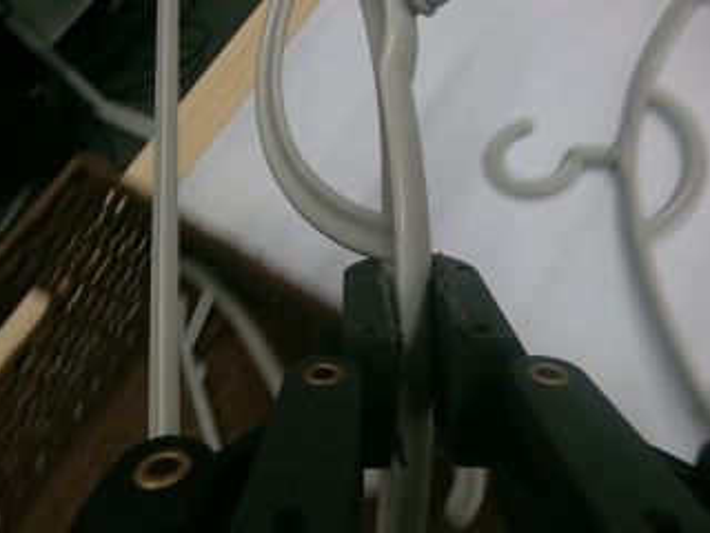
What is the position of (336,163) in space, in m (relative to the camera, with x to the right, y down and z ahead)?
(-0.015, -0.085, 0.396)

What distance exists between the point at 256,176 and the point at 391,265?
0.322 metres

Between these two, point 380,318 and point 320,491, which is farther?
point 380,318

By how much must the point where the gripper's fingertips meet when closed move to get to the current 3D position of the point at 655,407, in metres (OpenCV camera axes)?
(0.154, 0.070, 0.147)

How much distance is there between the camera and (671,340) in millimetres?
269

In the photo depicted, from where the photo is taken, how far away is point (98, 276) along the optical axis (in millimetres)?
337

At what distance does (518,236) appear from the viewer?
1.062ft

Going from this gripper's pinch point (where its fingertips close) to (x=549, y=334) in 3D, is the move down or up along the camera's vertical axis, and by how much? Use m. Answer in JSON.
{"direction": "down", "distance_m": 0.034}

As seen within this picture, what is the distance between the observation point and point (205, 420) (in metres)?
0.322

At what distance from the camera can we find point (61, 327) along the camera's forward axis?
334 millimetres

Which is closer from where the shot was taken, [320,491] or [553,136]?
[320,491]

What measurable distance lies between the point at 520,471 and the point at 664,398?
9.73 inches

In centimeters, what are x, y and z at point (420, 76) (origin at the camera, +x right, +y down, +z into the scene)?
(5.6, -16.1, 40.7)

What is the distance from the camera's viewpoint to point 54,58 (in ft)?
4.997

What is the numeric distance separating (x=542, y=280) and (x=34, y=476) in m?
0.382

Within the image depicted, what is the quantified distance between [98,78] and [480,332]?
2.127 m

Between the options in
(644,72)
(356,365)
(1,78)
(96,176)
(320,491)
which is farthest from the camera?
(1,78)

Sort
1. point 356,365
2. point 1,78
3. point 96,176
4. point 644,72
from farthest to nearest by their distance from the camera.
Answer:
point 1,78, point 644,72, point 96,176, point 356,365

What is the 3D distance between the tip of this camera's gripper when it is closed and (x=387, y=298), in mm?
19

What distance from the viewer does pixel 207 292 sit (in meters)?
0.343

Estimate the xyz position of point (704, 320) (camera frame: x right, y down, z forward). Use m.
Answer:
(0.201, 0.031, 0.270)

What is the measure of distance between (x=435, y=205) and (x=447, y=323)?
0.901 feet

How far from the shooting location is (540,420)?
60 millimetres

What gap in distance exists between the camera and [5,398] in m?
0.324

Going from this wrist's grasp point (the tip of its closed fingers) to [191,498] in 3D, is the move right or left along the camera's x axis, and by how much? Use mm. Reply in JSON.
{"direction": "left", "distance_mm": 30}

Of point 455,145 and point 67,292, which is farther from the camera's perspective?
point 455,145

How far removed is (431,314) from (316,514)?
0.194 feet
